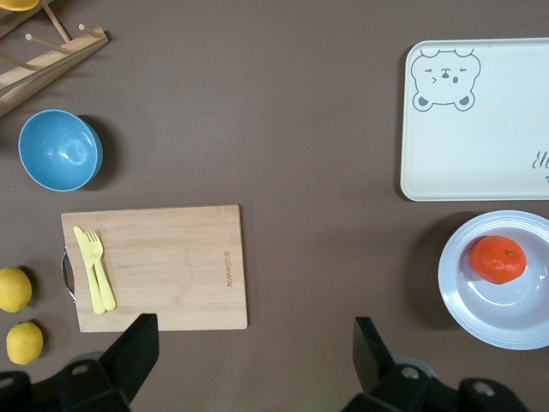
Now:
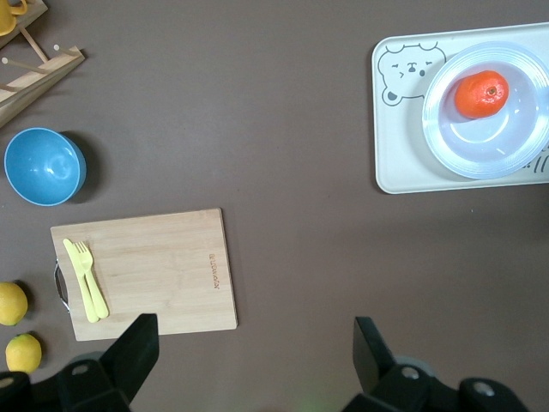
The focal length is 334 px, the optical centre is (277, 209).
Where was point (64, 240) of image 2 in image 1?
[75, 228]
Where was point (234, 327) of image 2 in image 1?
[244, 327]
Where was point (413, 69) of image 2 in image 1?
[446, 75]
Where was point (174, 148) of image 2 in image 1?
[195, 139]
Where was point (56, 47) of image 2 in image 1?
[81, 27]
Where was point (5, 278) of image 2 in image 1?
[10, 263]
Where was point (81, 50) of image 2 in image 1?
[106, 31]
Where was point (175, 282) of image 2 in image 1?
[187, 278]
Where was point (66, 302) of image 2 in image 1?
[72, 292]
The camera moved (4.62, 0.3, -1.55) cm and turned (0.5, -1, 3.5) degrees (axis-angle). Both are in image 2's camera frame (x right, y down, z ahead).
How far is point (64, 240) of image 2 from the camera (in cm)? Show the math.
Match in image 1: (75, 228)
Lens distortion: small
Without the rotation = (75, 228) rotated by (-0.5, 1, -3.5) degrees = (84, 243)
Disparity in x = 84 - 64 = 20 px
Pixels from centre = 84 - 277 = -193 px
Depth = (focal length * move right - pixels from centre * move ahead) / disparity = (334 * 4.62 - (-193) * (-1.55)) / 20 = (1543.08 - 299.15) / 20 = 1243.93 / 20 = 62.2 cm
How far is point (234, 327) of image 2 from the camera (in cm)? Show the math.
Match in image 1: (244, 327)
Lens distortion: small
Without the rotation = (244, 327) rotated by (-0.5, 1, -3.5) degrees = (257, 332)
Disparity in x = 257 - 234 = 23 px
Pixels from centre = 257 - 277 = -20 px
Depth = (focal length * move right - pixels from centre * move ahead) / disparity = (334 * 4.62 - (-20) * (-1.55)) / 23 = (1543.08 - 31) / 23 = 1512.08 / 23 = 65.7 cm
